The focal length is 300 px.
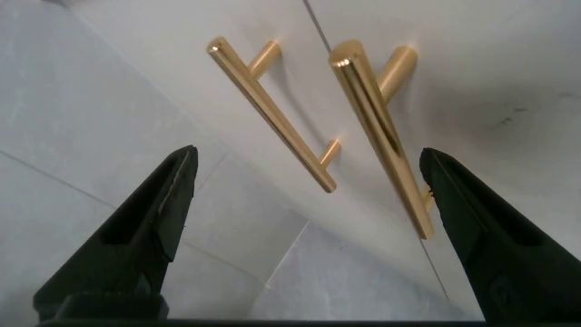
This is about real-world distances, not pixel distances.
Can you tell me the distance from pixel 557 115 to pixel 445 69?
1.65 inches

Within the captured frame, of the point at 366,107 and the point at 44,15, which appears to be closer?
the point at 366,107

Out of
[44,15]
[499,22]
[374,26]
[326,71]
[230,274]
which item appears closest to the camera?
[499,22]

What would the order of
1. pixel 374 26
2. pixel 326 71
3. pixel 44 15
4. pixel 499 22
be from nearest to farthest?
pixel 499 22 → pixel 374 26 → pixel 326 71 → pixel 44 15

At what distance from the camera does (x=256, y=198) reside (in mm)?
726

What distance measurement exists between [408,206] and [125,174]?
49.1 cm

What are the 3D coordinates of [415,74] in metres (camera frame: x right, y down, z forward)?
(0.056, -0.039, 0.132)

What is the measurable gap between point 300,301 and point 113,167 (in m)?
0.551

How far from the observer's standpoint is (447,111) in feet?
0.453

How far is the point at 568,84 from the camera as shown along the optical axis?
95 millimetres

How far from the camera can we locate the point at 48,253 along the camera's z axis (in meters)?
0.477

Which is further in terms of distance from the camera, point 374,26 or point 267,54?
point 267,54

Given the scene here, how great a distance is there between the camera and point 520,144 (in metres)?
0.127

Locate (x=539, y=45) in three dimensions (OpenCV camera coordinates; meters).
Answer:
(0.077, -0.036, 0.090)

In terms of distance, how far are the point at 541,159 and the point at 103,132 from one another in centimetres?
53.6

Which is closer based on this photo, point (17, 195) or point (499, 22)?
point (499, 22)

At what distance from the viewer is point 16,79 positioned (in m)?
0.383

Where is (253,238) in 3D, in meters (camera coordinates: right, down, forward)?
(-0.091, 0.197, 0.761)

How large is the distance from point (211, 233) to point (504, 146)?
628mm

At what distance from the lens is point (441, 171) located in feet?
0.365

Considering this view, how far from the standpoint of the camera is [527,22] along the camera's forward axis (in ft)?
0.287

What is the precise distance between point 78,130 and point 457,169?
20.31 inches

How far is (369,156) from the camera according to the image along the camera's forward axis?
9.28 inches
